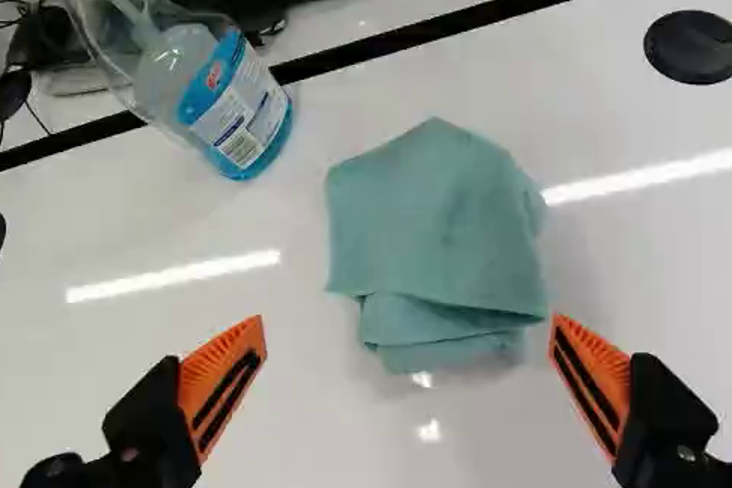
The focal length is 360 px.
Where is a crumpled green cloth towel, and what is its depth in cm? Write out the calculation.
Location: (433, 232)
Endpoints: (433, 118), (438, 371)
Apparent size = √((438 − 433)² + (371 − 118)²) = 253 px
Real size ≈ 20.8 cm
Distance = focal length × real size ÷ apparent size = 360 × 20.8 ÷ 253 = 29.6 cm
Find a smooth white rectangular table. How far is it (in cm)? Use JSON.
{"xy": [726, 253], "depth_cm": 28.7}
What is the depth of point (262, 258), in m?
0.356
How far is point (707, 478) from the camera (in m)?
0.098
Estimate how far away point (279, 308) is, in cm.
33.8
